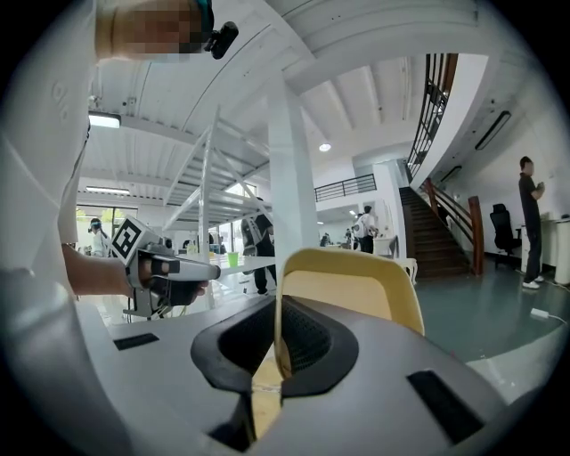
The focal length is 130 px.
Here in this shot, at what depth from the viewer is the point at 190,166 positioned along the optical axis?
1019mm

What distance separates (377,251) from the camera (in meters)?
2.55

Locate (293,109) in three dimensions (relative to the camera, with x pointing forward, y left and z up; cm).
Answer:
(91.8, -8.5, 100.3)

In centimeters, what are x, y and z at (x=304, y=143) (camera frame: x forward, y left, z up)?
(96.7, -16.6, 67.9)

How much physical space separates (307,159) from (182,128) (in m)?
1.74

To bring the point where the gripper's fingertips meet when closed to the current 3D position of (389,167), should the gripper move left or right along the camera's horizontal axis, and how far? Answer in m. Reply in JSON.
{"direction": "right", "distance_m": 1.960}

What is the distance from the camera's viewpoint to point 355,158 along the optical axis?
5.81 m

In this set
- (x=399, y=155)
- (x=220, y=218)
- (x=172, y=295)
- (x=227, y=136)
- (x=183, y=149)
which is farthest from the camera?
(x=399, y=155)

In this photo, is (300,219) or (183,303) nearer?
(183,303)

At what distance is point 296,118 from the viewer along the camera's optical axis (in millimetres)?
928

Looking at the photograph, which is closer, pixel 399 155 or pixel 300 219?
pixel 300 219

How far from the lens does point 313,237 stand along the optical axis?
90.2 centimetres

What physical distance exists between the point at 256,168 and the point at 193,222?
96.5cm

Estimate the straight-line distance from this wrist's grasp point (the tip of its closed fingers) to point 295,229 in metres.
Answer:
0.69

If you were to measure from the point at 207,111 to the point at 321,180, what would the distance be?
6246 millimetres

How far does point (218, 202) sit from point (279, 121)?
0.79m

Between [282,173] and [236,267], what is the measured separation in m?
0.66

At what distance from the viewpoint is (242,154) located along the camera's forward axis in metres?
1.01

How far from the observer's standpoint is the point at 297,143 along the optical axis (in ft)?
2.84

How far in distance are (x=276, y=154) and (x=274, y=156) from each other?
0.065ft

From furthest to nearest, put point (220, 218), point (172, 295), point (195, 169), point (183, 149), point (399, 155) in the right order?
point (399, 155)
point (183, 149)
point (220, 218)
point (195, 169)
point (172, 295)

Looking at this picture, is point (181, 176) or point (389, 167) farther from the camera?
point (389, 167)

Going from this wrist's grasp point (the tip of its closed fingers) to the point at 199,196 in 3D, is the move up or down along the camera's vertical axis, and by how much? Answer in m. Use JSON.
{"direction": "up", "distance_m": 0.214}

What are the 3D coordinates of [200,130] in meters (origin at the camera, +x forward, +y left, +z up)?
(1.409, 1.115, 1.326)

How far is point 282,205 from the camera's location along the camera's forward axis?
86.0 centimetres

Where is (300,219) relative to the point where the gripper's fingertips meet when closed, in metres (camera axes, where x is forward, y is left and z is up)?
(0.672, -0.107, 0.105)

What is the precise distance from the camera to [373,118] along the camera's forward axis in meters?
4.19
